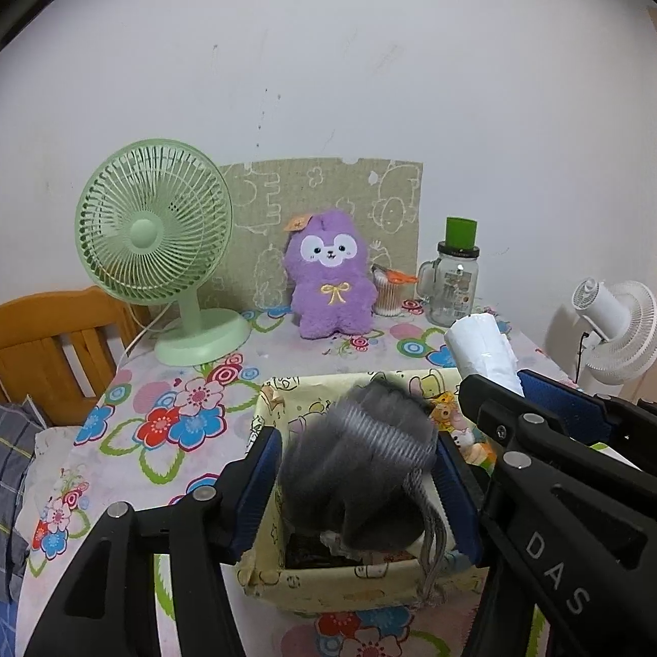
Toward the green lid in the image: is the pale yellow fabric basket located at 289,405 moved up or down? up
Someone wants to drag the green desk fan to the green lid. Do they drag it right or left in the picture? right
Given that the purple plush toy won't move, must the green desk fan go left or right to reach it? right
Across the image, toward the green desk fan, which way does the pale yellow fabric basket located at 289,405 need to go? Left or right? left
Considering only the image's vertical axis, to reach the pale yellow fabric basket located at 289,405, which way does the green desk fan need to move? down
I'm curious, is the purple plush toy narrower than 2 inches? no
In camera depth, does carrying the green lid to the pale yellow fabric basket located at 289,405 take it farther from the lens or closer to the lens? closer
To get to the purple plush toy, does the pale yellow fabric basket located at 289,405 need to travel up or down in the frame? up
